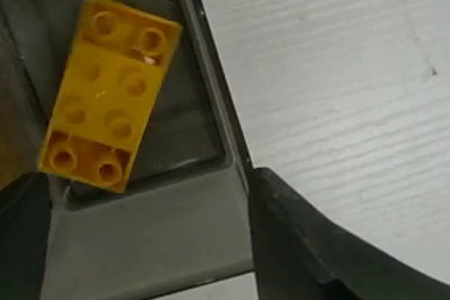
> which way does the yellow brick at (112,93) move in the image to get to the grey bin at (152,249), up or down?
down
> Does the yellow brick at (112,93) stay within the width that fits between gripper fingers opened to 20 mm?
no
